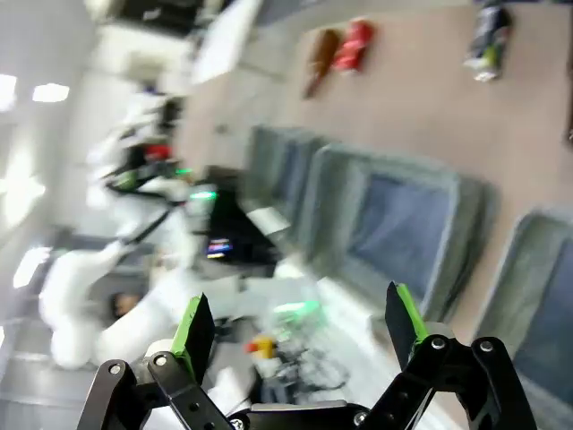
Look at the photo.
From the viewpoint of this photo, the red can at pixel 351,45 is 63 cm away.
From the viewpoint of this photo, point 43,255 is 425 cm away.
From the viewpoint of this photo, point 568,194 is 28 cm away.
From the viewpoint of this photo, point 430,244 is 46 cm away.
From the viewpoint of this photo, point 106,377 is 9 cm away.
